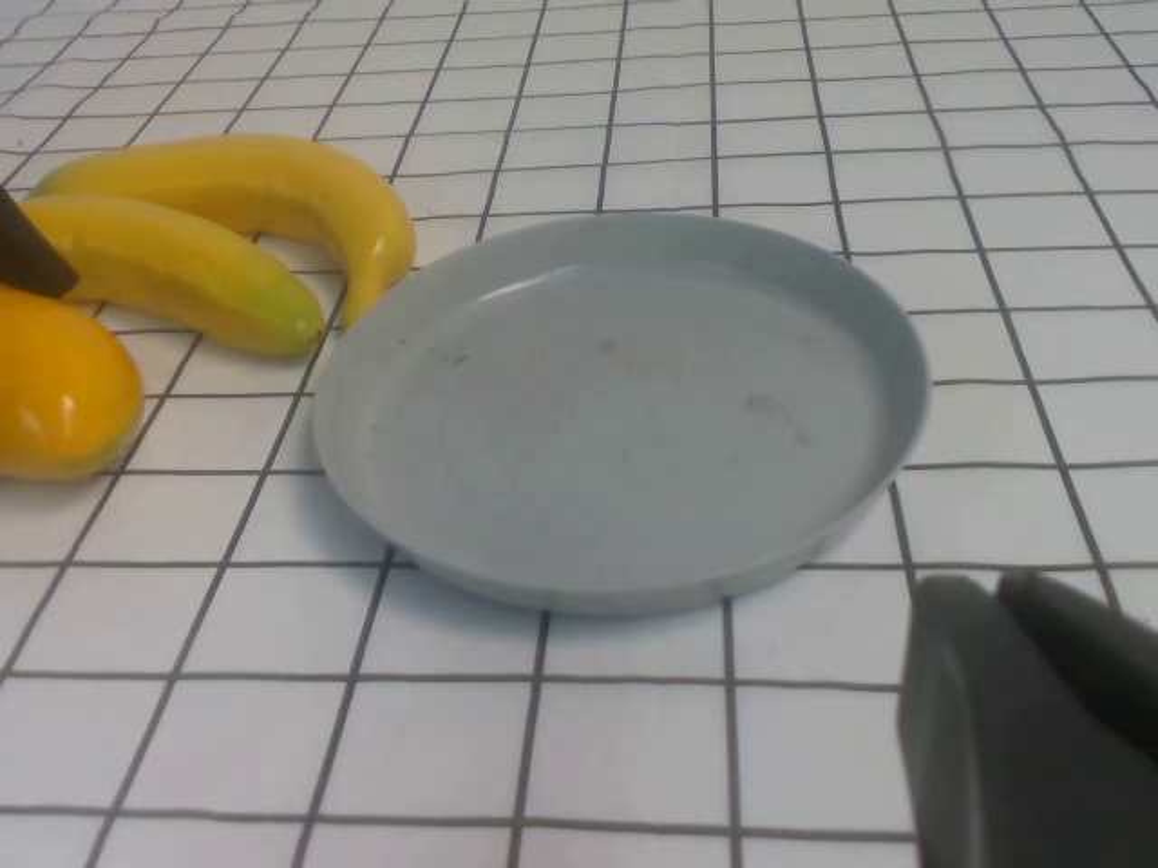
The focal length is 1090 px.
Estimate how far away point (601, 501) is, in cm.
32.4
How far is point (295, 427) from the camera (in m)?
0.36
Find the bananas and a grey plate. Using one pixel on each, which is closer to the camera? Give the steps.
Bananas: pixel (236, 179), depth ≈ 43.4 cm
Grey plate: pixel (614, 416), depth ≈ 35.2 cm
Comparison: 35.2 < 43.4
Answer: grey plate
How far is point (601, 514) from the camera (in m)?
0.32
